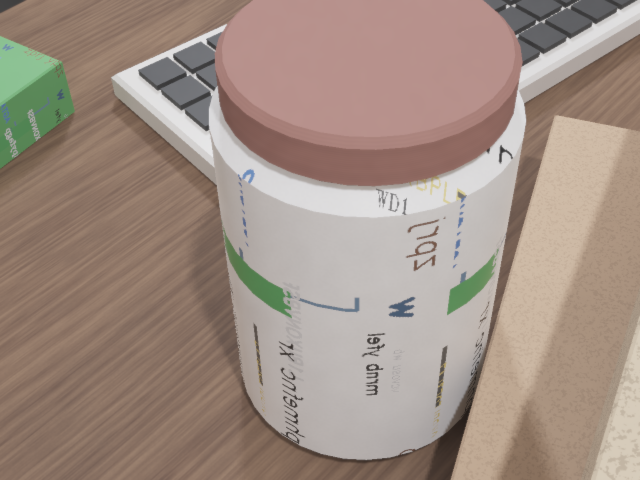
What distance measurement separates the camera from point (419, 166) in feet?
0.708

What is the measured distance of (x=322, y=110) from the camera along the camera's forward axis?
8.54 inches

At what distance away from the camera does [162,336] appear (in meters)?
0.342

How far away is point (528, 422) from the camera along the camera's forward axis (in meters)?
0.272

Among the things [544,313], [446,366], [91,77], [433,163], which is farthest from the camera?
[91,77]

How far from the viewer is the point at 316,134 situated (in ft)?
0.695

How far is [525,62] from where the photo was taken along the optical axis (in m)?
0.430

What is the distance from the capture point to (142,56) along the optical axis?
0.466 meters

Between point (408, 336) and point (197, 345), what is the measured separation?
0.109m

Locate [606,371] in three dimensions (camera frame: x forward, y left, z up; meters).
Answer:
(0.284, -0.087, -0.040)

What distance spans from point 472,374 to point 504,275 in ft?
0.243

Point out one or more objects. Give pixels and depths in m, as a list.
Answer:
- jar [365, 210]: 0.221 m

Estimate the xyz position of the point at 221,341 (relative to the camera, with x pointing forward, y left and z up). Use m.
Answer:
(0.340, 0.036, -0.037)

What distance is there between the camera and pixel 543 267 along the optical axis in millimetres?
314

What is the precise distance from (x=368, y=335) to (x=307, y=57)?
0.249ft

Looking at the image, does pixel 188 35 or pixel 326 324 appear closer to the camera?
pixel 326 324

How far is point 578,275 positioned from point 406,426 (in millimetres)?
78

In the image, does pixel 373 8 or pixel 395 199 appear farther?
pixel 373 8
